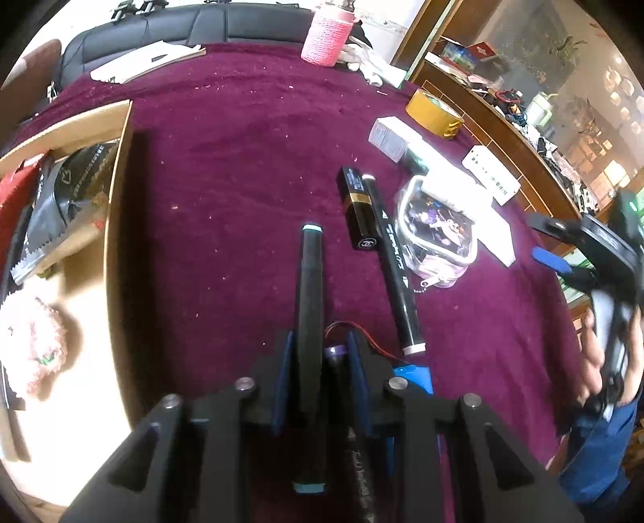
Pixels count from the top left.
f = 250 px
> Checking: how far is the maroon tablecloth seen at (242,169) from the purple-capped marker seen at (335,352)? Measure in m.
About 0.151 meters.
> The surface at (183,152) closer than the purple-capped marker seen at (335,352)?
nope
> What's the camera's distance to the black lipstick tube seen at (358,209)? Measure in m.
It's roughly 0.170 meters from the lens.
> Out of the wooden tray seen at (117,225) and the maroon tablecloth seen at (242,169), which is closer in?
The wooden tray sits closer.
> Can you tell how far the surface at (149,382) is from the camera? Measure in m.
0.093 meters or so.
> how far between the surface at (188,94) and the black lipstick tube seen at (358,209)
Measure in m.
That's roughly 0.261 meters.
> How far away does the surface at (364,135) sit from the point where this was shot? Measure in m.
0.260 meters.
